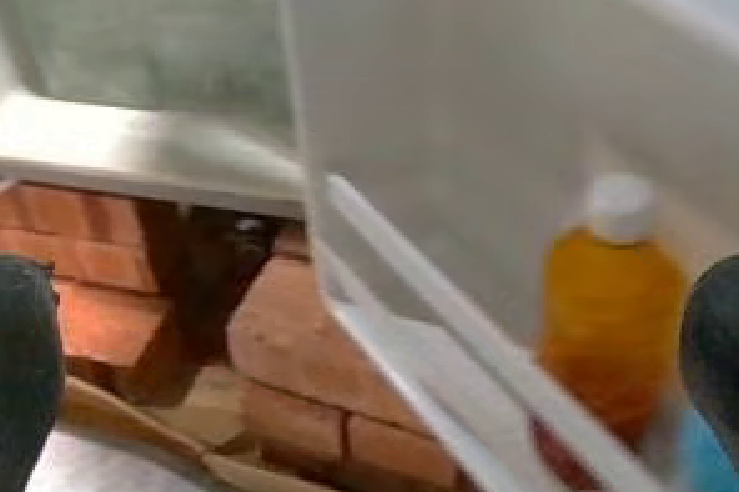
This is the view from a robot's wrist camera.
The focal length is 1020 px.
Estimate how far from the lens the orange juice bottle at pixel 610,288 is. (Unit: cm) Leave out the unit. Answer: 48.0
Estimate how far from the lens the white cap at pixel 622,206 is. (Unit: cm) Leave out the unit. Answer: 46.5
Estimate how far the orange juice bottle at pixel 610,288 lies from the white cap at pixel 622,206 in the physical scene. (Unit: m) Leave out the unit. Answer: 0.041
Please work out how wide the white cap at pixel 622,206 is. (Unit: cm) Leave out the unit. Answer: 3.2
